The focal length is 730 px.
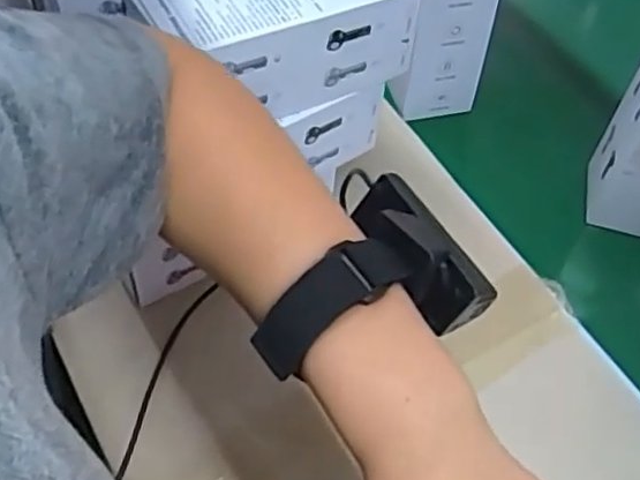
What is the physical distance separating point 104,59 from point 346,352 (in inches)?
5.27

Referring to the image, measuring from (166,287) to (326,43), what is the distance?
0.703 ft

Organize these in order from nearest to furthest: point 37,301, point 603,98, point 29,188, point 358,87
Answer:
point 29,188 → point 37,301 → point 358,87 → point 603,98

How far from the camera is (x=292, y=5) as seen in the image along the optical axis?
42.3 centimetres

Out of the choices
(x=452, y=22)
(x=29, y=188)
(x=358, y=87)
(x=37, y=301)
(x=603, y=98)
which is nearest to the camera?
(x=29, y=188)

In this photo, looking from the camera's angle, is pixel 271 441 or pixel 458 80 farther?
pixel 458 80

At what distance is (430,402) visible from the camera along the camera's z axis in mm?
256

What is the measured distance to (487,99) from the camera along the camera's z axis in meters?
0.874

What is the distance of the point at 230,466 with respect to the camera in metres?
0.480

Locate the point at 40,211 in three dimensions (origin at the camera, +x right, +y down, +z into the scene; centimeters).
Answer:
(-8.6, -0.9, 23.4)

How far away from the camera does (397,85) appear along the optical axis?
0.669 metres

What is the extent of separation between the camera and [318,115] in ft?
1.585

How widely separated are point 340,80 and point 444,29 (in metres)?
0.183

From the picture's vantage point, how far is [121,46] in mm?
276

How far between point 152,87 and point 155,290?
0.932 feet

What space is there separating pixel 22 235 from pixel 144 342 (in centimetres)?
30.8

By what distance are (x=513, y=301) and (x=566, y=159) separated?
355 millimetres

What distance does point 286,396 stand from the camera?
50.0cm

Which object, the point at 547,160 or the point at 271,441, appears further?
the point at 547,160

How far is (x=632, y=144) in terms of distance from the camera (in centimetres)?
55.6

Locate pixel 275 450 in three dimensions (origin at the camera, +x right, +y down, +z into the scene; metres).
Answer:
(-0.028, 0.136, 0.486)

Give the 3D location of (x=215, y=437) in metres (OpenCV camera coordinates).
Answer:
(-0.068, 0.128, 0.491)

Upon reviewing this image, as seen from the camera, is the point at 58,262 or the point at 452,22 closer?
the point at 58,262
